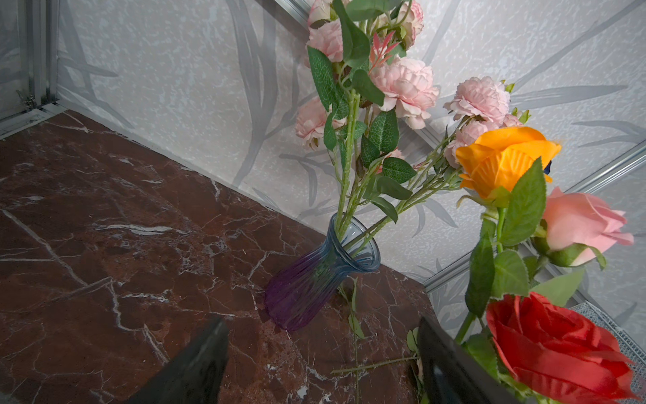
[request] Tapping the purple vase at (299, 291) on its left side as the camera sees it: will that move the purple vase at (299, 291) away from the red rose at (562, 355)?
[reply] no
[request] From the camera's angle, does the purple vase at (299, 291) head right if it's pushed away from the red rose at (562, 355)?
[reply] no
